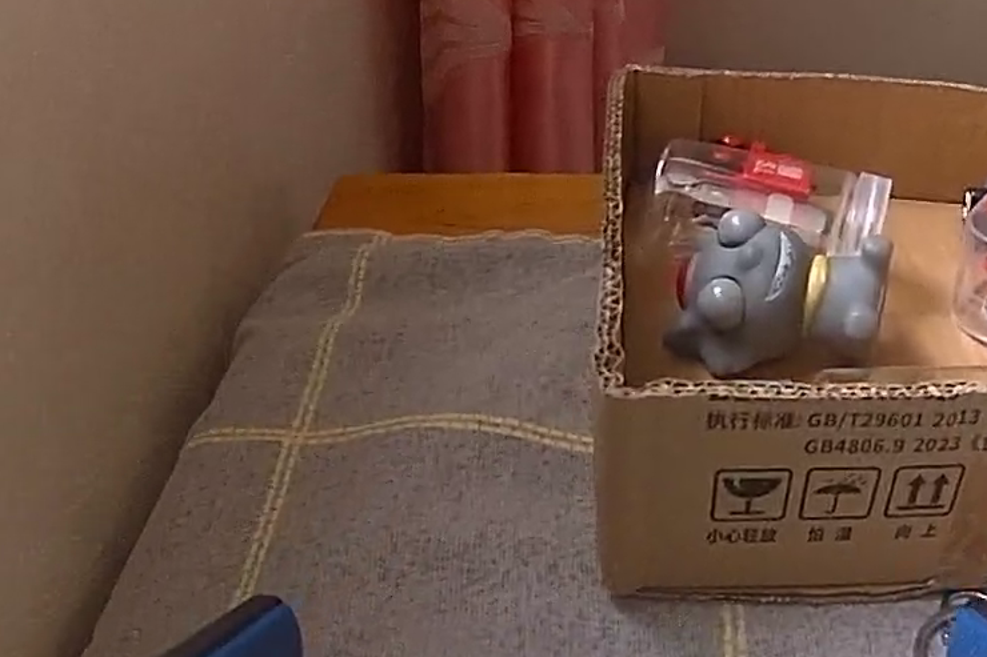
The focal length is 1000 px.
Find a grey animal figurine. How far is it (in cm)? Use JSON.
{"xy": [758, 291], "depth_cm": 32.1}
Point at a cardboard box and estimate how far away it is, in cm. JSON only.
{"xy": [943, 472], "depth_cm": 25.6}
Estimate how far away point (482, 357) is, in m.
0.368
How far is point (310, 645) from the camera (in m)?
0.262
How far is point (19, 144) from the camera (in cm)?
23.9
